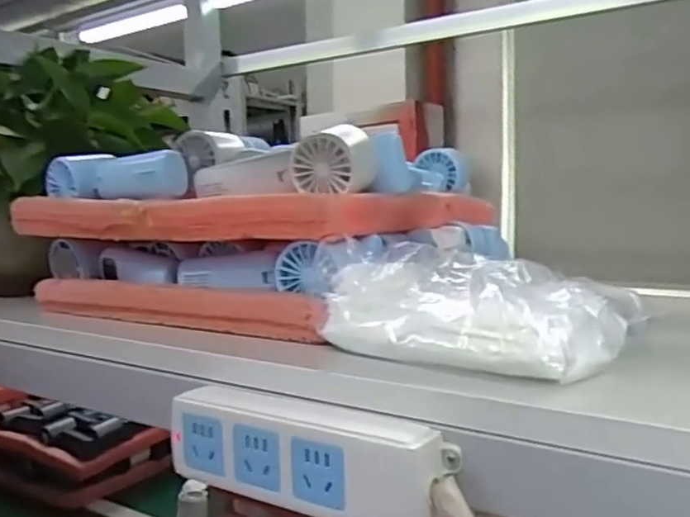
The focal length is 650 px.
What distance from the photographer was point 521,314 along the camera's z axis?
35.1 cm

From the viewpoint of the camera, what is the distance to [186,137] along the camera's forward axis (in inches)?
23.48

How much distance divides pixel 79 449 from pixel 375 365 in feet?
3.794

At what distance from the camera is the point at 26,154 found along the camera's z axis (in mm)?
663

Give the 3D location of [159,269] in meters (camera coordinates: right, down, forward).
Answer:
(-0.158, 0.010, 0.554)

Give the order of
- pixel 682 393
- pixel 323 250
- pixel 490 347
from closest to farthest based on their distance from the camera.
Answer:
1. pixel 490 347
2. pixel 682 393
3. pixel 323 250

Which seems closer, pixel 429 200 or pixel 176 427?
pixel 176 427

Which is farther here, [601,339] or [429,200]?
[429,200]

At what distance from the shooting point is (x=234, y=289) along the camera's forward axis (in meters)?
0.503

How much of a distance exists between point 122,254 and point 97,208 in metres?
0.061

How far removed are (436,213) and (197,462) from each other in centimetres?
35.8

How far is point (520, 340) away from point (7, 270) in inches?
25.66

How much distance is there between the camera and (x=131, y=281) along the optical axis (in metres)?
0.564

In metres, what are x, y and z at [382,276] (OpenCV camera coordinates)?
(0.025, 0.012, 0.438)

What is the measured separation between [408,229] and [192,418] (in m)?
0.275

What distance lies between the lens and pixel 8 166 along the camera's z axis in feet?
2.100

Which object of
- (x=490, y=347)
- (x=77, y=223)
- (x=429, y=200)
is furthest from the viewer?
(x=429, y=200)

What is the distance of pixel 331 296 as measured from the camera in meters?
0.428

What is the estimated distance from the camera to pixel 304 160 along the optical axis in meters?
0.496

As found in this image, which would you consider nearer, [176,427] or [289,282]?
[176,427]

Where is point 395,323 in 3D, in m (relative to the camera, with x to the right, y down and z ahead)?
(0.031, 0.039, 0.393)

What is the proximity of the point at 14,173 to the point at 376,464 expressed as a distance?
0.502m

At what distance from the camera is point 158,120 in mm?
806
